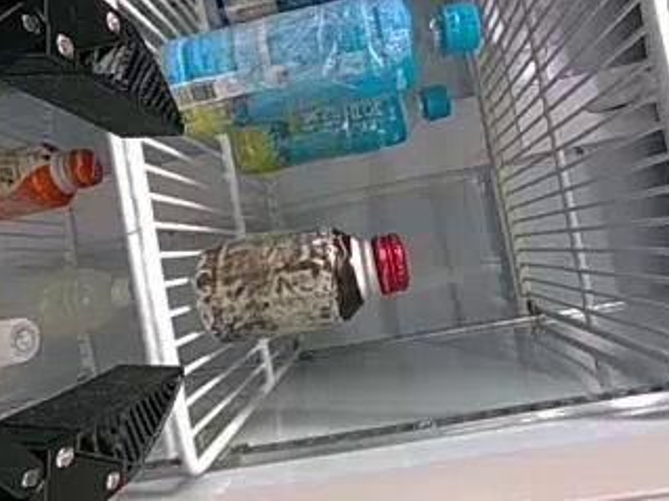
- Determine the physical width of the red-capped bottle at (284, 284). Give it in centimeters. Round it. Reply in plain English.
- A grasp on the red-capped bottle at (284, 284) requires a jaw opening of about 6 cm.
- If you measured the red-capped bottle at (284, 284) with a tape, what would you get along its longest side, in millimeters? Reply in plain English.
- The longest side of the red-capped bottle at (284, 284) is approximately 128 mm.
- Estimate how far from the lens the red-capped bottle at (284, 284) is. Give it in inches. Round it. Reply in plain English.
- From where the picture was taken, the red-capped bottle at (284, 284) is about 11 in away.
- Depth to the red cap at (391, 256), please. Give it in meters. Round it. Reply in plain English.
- The red cap at (391, 256) sits 0.28 m from the camera.
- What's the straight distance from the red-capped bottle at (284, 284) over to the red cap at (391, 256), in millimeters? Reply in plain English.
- The direct distance between the red-capped bottle at (284, 284) and the red cap at (391, 256) works out to 68 mm.
